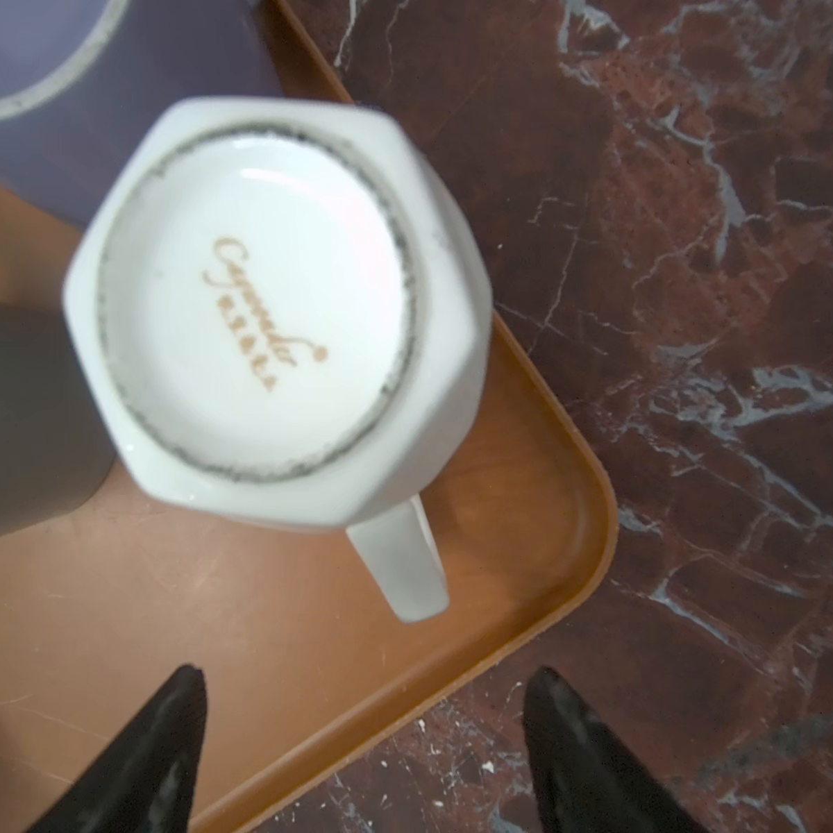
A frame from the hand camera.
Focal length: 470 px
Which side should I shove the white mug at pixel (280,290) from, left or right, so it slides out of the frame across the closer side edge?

right

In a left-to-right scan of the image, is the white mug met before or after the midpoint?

before

